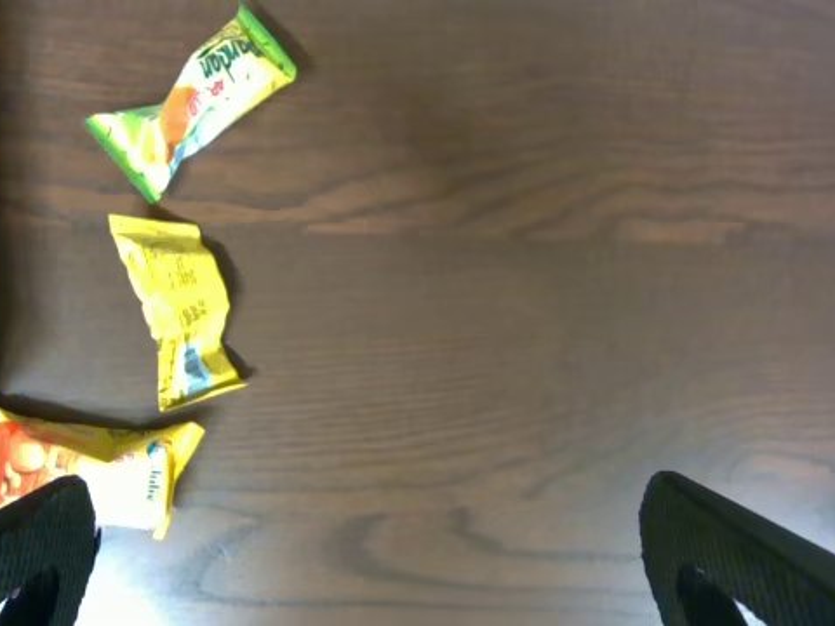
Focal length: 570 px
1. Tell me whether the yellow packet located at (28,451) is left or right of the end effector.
left
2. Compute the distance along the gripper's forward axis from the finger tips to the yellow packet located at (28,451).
15.5 centimeters
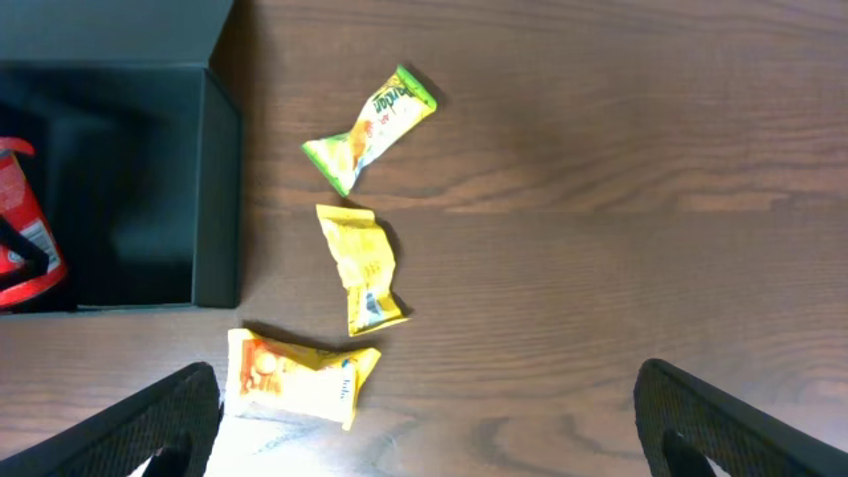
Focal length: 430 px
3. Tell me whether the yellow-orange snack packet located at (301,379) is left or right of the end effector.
left
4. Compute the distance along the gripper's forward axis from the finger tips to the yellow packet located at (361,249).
24.4 centimeters
